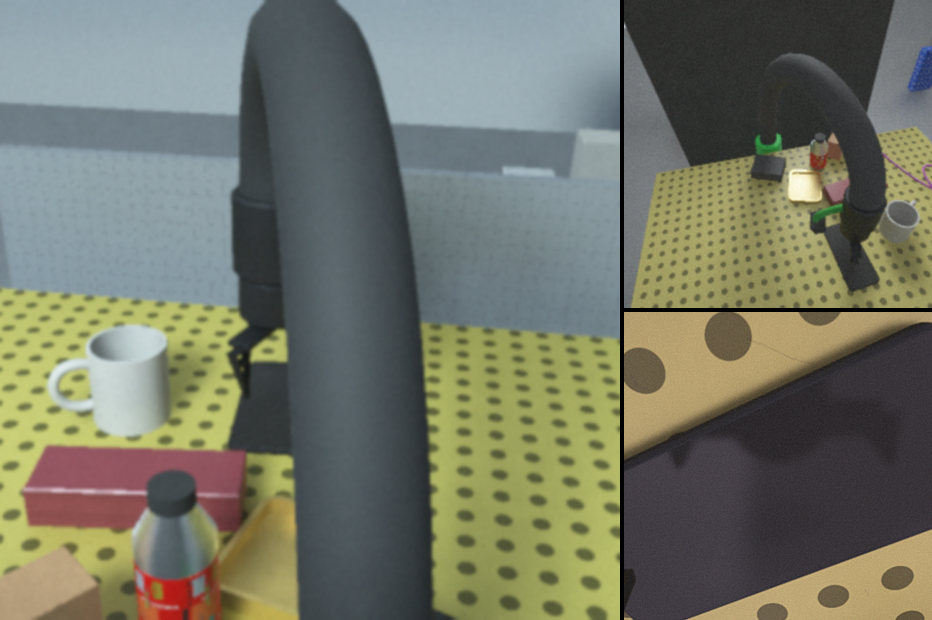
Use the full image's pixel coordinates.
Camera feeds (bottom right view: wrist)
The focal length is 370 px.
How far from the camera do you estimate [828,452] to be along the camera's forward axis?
12.4 cm

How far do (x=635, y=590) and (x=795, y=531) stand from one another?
0.071m

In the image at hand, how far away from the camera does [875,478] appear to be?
0.129 m

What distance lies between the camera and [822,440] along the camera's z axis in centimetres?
12.2

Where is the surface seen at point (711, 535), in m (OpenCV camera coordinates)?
(-0.025, 0.026, 0.137)

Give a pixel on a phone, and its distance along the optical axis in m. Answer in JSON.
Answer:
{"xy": [788, 480], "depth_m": 0.128}

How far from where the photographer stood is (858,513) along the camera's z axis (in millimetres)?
136

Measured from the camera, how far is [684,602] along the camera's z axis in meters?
0.152

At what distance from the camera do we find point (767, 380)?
0.121 m

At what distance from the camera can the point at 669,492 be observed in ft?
0.422

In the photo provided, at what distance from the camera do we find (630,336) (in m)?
0.113

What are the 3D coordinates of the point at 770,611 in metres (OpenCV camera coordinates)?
(-0.003, 0.068, 0.168)

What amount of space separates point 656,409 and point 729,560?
0.063 m
